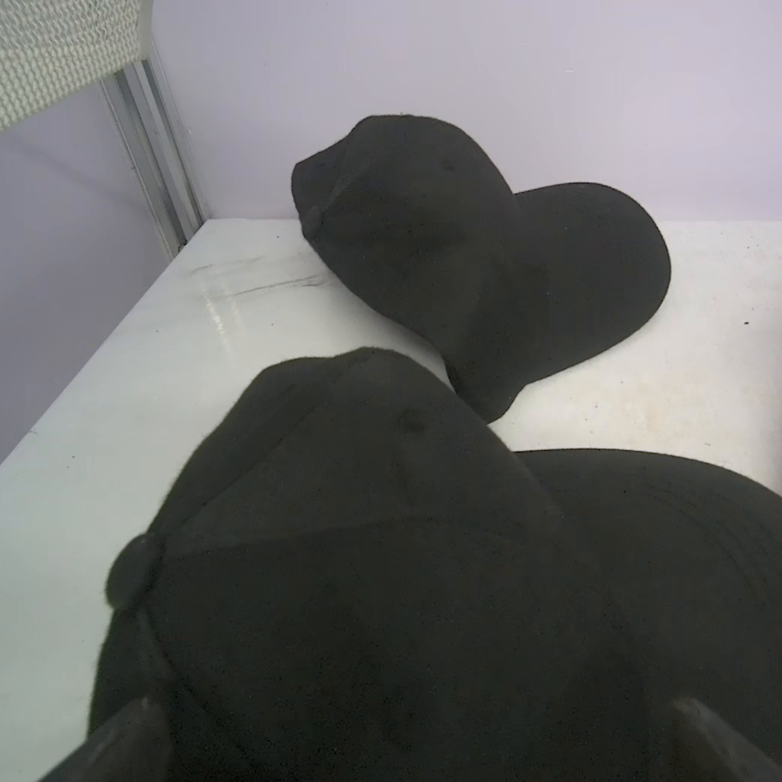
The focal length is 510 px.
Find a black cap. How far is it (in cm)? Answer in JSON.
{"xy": [524, 279], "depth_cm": 24.3}
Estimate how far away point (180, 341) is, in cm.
31.4
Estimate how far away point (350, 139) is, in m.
0.279
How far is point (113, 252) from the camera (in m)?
0.382
